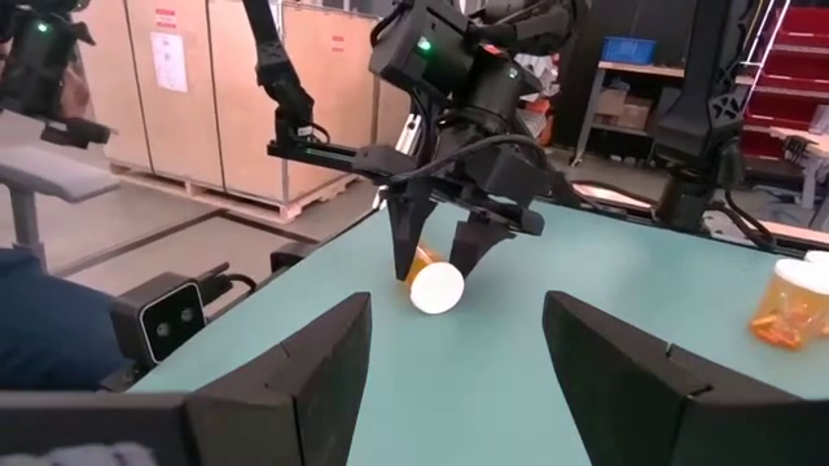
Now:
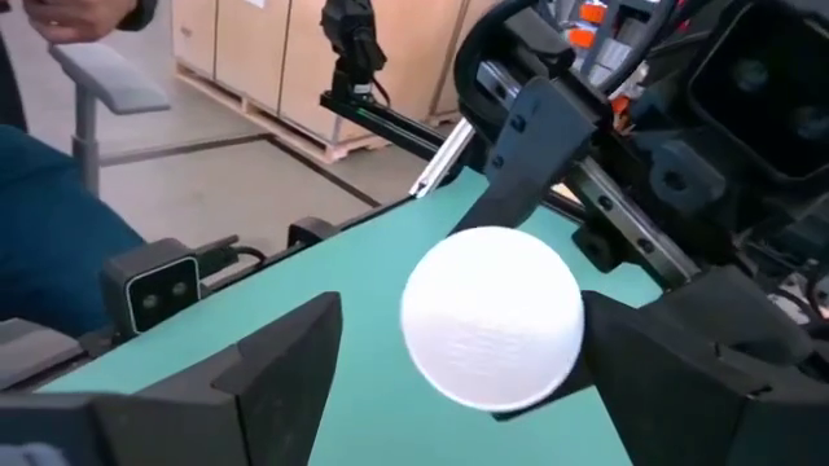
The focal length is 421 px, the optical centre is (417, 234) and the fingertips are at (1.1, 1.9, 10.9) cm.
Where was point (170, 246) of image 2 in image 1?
[170, 277]
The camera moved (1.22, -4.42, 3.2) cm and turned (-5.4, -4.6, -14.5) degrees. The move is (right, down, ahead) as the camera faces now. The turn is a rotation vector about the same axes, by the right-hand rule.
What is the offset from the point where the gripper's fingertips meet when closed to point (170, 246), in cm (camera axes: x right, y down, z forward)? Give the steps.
In image 1: (170, 277)
Lens distortion: small
With the camera's turn undone = (170, 277) rotated by (5.4, 4.6, 14.5) degrees = (215, 180)
Shift in y = 180 - 246 = -66 px
Pixels from centre = 180 - 234 = -54 px
Depth = (focal length × move down - pixels from centre × move ahead) / shift = (421 × (-4.42) - (-54) × 3.2) / (-66) = (-1860.82 - (-172.8)) / (-66) = -1688.02 / (-66) = 25.6 cm
Right of the camera ≈ -15.2 cm
Down from the camera ≈ 0.7 cm
From the fingertips = (right, down, depth) - fingertips = (-15.2, 0.7, 25.6) - (1.1, 1.9, 10.9) = (-16.3, -1.2, 14.7) cm
Between the fingers? no
